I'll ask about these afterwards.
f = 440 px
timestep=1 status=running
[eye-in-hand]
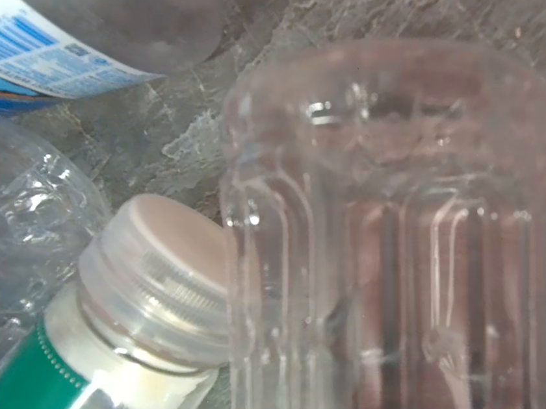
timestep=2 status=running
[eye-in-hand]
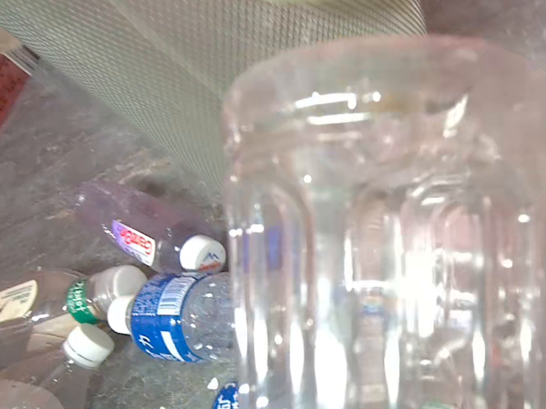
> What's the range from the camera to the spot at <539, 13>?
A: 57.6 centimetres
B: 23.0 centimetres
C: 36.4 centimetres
C
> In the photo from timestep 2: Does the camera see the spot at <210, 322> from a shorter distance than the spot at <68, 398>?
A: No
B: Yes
B
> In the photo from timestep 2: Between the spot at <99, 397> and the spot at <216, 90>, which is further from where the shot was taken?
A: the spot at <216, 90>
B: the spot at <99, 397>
B
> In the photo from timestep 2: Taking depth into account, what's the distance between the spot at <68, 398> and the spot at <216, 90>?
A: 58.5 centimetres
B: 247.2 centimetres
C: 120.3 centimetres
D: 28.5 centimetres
D
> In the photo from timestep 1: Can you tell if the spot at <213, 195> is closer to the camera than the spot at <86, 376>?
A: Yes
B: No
B
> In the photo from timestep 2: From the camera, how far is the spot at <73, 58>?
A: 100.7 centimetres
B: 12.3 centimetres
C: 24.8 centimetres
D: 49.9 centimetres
C
